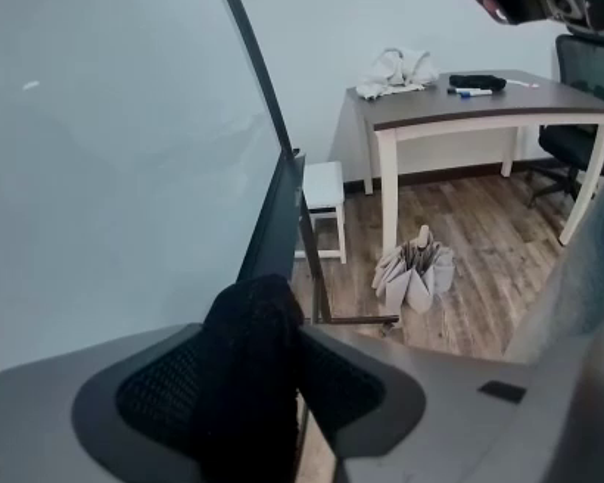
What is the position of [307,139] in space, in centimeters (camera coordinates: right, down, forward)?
(5.7, -71.2, 147.6)

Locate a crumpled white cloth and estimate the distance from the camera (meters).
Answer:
(395, 72), 0.906 meters

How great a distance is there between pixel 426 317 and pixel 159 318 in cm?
108.8

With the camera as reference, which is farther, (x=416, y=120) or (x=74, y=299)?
(x=416, y=120)

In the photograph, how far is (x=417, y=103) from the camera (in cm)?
76.7

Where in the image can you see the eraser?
[248, 382]

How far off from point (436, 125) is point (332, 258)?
85.3 cm

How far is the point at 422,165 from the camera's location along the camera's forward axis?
5.202ft

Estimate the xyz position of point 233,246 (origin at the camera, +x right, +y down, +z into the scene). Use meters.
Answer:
(-0.064, 0.006, 0.204)

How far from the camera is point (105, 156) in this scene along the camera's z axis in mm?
76

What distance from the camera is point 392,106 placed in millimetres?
797

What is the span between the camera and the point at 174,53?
0.405 feet

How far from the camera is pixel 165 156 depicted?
0.393 feet

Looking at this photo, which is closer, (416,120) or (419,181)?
(416,120)

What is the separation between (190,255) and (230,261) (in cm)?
5.7

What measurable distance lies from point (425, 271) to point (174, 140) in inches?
40.72

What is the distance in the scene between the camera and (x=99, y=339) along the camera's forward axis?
0.228 ft

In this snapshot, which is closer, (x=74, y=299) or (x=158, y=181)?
(x=74, y=299)

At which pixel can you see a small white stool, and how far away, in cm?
[324,190], 109.7 cm

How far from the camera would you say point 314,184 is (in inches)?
45.52

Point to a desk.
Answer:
[476, 108]
